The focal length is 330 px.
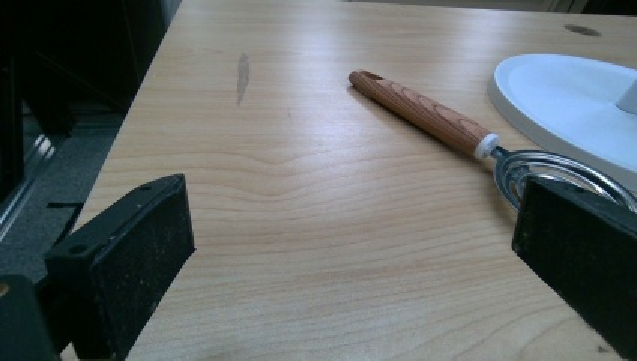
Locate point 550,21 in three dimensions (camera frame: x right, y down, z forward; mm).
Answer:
(346, -234, 477)

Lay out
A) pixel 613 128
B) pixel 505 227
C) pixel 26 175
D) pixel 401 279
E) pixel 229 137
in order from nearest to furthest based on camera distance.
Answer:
pixel 401 279, pixel 505 227, pixel 229 137, pixel 613 128, pixel 26 175

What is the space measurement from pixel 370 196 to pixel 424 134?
0.078m

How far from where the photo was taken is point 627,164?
7.78 inches

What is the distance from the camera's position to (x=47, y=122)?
3.970 feet

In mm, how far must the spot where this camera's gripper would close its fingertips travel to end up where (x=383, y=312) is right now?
51

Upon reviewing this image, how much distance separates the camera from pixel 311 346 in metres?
0.116

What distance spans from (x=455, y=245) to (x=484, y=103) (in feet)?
0.536

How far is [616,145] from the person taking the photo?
0.712 feet

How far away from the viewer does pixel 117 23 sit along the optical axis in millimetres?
1099

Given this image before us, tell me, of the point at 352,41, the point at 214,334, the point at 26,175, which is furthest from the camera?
the point at 26,175

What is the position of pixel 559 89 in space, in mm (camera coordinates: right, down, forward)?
(206, -77, 274)

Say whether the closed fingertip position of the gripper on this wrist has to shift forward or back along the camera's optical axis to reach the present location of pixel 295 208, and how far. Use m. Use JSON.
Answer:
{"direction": "forward", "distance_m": 0.052}

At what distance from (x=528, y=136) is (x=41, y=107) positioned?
4.927ft

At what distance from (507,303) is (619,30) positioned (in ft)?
1.848

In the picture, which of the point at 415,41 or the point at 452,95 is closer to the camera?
the point at 452,95

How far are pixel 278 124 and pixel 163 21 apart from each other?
1317 millimetres

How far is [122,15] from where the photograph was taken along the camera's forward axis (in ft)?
3.550

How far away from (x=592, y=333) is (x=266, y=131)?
18.8 centimetres

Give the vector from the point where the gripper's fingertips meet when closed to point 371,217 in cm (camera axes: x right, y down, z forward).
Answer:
(1.7, 1.2, 5.2)

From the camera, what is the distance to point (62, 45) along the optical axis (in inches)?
45.20

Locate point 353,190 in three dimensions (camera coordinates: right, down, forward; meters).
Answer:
(0.020, 0.006, 0.177)

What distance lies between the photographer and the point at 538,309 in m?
0.135

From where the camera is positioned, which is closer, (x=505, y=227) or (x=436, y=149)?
(x=505, y=227)

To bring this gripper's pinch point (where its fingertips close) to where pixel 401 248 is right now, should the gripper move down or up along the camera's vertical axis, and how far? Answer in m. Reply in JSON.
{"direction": "down", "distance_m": 0.025}

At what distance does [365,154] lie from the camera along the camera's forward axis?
0.202 m

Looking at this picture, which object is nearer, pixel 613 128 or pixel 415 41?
pixel 613 128
